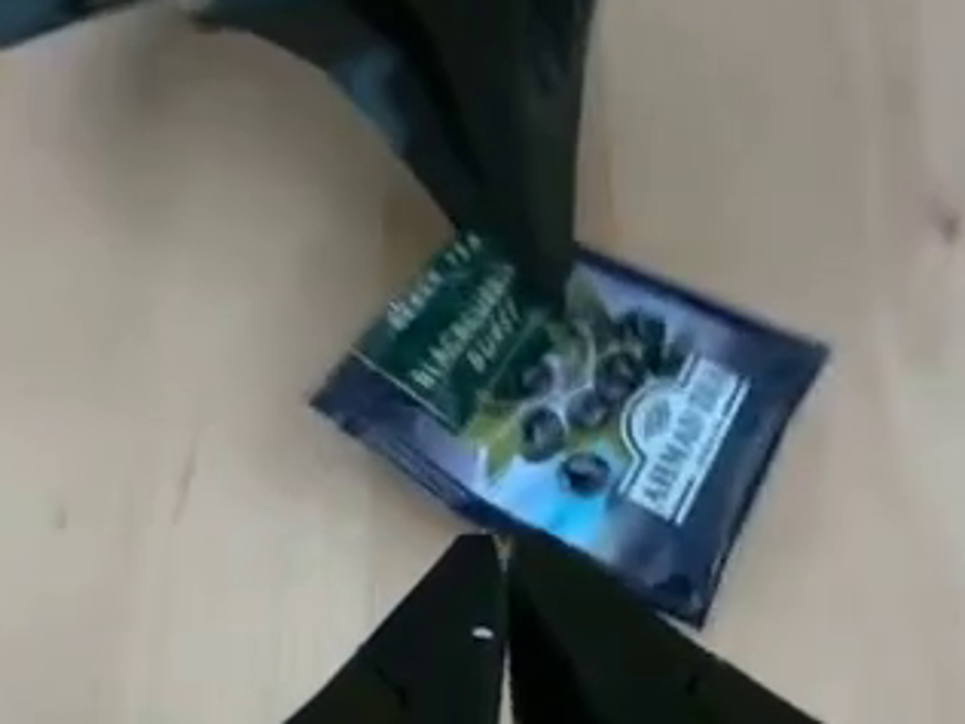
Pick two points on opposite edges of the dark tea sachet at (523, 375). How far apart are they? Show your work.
Real size ≈ 7.5 cm
Opposite edges: (388, 312), (759, 486)
Size in the image = √((759 − 388)² + (486 − 312)²) = 410 px
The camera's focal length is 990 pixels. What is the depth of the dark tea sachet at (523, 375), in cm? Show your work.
Distance = focal length × real size ÷ size in the image = 990 × 7.5 ÷ 410 = 18.1 cm
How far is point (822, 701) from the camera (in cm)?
16.5
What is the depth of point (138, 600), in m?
0.183
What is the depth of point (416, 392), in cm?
18.3
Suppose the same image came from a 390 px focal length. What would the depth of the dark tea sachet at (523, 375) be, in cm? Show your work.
Distance = focal length × real size ÷ size in the image = 390 × 7.5 ÷ 410 = 7.1 cm
